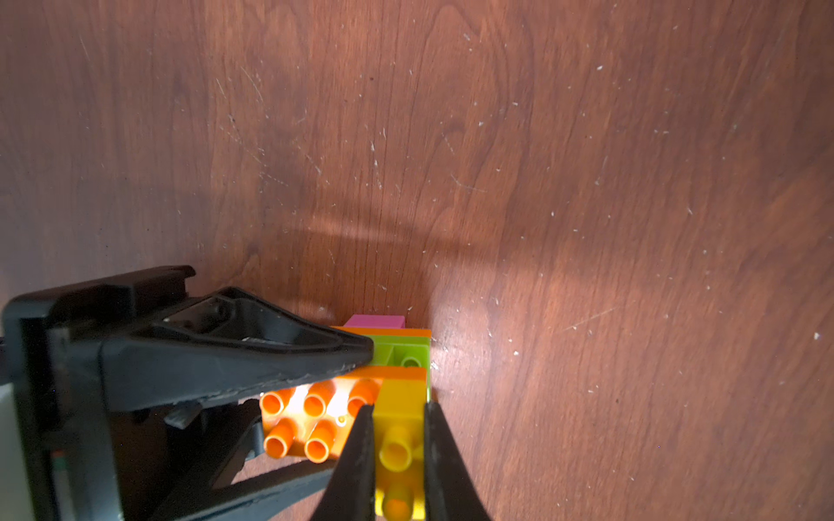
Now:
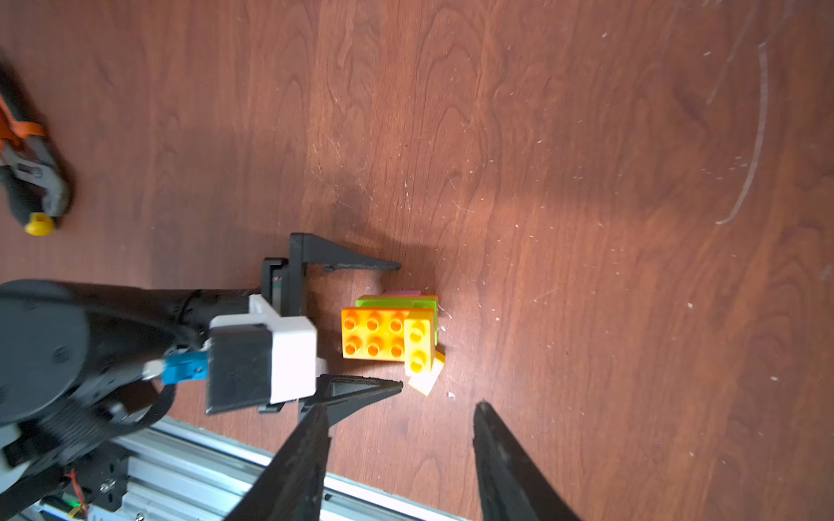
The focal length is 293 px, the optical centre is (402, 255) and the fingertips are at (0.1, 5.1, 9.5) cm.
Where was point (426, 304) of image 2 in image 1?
[413, 351]
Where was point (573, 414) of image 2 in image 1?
[617, 479]
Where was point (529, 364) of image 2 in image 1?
[559, 414]
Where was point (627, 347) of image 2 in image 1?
[708, 394]
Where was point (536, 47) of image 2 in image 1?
out of view
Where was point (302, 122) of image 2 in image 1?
[195, 38]
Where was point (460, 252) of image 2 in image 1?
[461, 256]
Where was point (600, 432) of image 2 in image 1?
[653, 502]
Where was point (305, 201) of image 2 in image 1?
[214, 176]
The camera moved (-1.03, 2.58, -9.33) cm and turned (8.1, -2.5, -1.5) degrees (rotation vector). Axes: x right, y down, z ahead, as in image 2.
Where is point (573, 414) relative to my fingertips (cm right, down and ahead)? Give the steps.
In image 1: (617, 479)
Lens distortion: small
Without the rotation = (617, 479) rotated by (-8.1, 2.5, 1.5) degrees = (662, 571)
Parallax in y = 571 - 414 = 157 px
Pixels from centre = 571 - 255 = 316 px
Depth = (focal length * move down - pixels from centre * move ahead) / parallax = (293 * 2.58 - 316 * (-9.33)) / 157 = (755.94 - (-2948.28)) / 157 = 3704.22 / 157 = 23.6 cm
Right of the camera ≈ 13.8 cm
Down from the camera ≈ 12.0 cm
Offset = (right, down, depth) - fingertips = (13.8, 12.0, 23.6) - (0.1, 5.1, 9.5) = (13.7, 6.9, 14.1) cm
Is that point where the fingertips would close? no
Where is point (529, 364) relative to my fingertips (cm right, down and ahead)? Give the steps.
In image 1: (559, 414)
Lens distortion: small
Without the rotation = (559, 414) rotated by (-8.1, 2.5, 1.5) degrees = (587, 483)
Parallax in y = 483 - 364 = 119 px
Pixels from centre = 483 - 255 = 228 px
Depth = (focal length * move down - pixels from centre * move ahead) / parallax = (293 * 2.58 - 228 * (-9.33)) / 119 = (755.94 - (-2127.24)) / 119 = 2883.18 / 119 = 24.2 cm
Right of the camera ≈ 10.5 cm
Down from the camera ≈ 8.4 cm
Offset = (right, down, depth) - fingertips = (10.5, 8.4, 24.2) - (0.1, 5.1, 9.5) = (10.4, 3.3, 14.7) cm
Is that point where the fingertips would close? no
